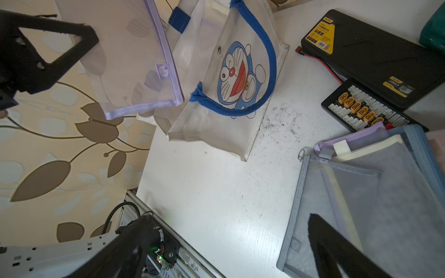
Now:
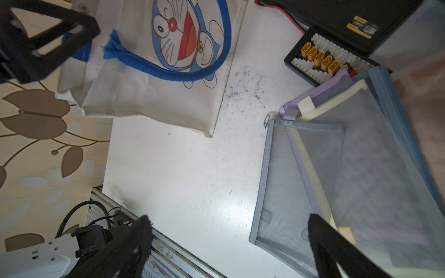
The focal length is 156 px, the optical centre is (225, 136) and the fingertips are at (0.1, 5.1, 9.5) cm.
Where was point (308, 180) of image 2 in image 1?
[339, 216]
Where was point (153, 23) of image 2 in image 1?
[220, 72]
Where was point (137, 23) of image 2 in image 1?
[213, 75]
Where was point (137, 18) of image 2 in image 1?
[213, 72]
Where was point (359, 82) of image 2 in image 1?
[395, 136]
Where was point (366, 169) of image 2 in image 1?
[401, 216]
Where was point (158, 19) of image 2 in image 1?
[224, 69]
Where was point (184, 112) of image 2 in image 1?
[226, 137]
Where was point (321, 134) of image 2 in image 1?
[355, 176]
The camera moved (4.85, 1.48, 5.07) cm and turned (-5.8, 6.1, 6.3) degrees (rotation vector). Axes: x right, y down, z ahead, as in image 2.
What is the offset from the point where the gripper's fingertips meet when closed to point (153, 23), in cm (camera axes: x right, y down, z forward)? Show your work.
Match in image 1: (220, 72)
Lens distortion: small
With the camera's turn undone = (220, 72) rotated by (5.8, -6.1, -6.3) degrees = (194, 54)
Disparity in x = 194 − 153 = 41 px
Pixels from centre = 194 − 225 = -31 px
Depth = (focal length × move right − pixels from centre × move ahead) / disparity = (156 × 4.85 − (-31) × 5.07) / 41 = (756.6 − (-157.17)) / 41 = 913.77 / 41 = 22.3 cm
Right of the camera ≈ -10.5 cm
Down from the camera ≈ -15.1 cm
Offset = (right, down, depth) − fingertips = (-10.5, -15.1, 22.3) − (0.1, 5.1, 9.5) = (-10.6, -20.2, 12.8) cm
Is that point where the fingertips would close? no
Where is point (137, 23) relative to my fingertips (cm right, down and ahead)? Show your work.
Match in image 1: (213, 75)
Lens distortion: small
With the camera's turn undone = (213, 75) rotated by (5.8, -6.1, -6.3) degrees = (187, 58)
Disparity in x = 187 − 137 = 50 px
Pixels from centre = 187 − 225 = -38 px
Depth = (focal length × move right − pixels from centre × move ahead) / disparity = (156 × 4.85 − (-38) × 5.07) / 50 = (756.6 − (-192.66)) / 50 = 949.26 / 50 = 19.0 cm
Right of the camera ≈ -10.8 cm
Down from the camera ≈ -12.9 cm
Offset = (right, down, depth) − fingertips = (-10.8, -12.9, 19.0) − (0.1, 5.1, 9.5) = (-10.9, -18.0, 9.5) cm
Is that point where the fingertips would close? no
